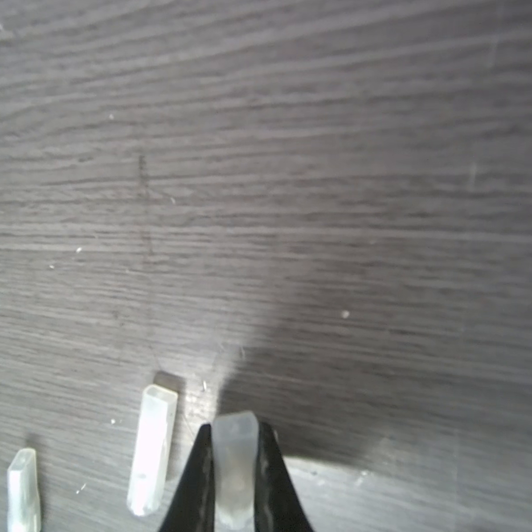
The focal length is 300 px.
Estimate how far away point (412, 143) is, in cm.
6.9
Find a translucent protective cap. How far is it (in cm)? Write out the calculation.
Location: (157, 419)
Opposite edges: (135, 448), (168, 453)
Size in pixels = sqrt((168 - 135)^2 + (453 - 448)^2) = 33 px
Actual size: about 1.2 cm
Depth = focal length * actual size / size in pixels = 300 * 1.2 / 33 = 10.9 cm
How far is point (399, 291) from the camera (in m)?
0.08
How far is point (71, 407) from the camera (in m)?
0.12
